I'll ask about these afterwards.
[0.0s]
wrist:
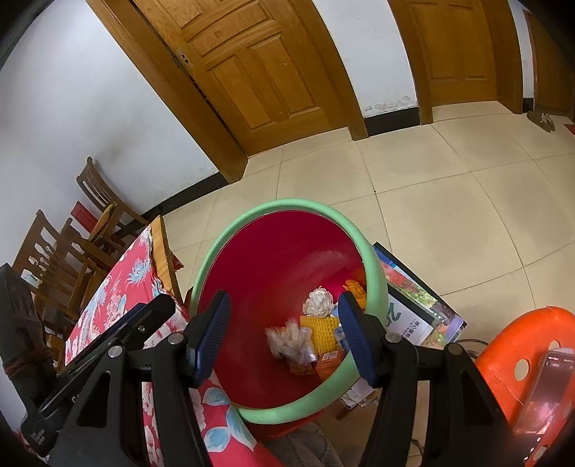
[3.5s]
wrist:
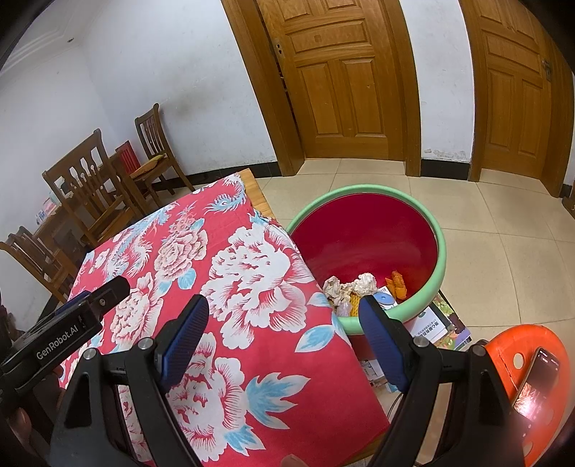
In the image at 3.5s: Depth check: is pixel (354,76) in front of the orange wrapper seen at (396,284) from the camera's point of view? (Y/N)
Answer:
N
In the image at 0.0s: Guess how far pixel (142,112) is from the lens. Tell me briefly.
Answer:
104.7 centimetres, roughly.
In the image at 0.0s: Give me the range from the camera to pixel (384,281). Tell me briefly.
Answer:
Depth: 17.0 centimetres.
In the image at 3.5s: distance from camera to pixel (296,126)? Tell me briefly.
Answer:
The camera is 156.1 centimetres from pixel (296,126).
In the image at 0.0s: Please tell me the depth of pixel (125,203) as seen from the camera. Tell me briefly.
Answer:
The camera is 167.1 centimetres from pixel (125,203).
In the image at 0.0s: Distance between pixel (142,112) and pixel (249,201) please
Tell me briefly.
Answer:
Just about 95.4 centimetres.
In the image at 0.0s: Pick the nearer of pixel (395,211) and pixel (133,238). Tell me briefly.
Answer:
Pretty sure it's pixel (395,211).
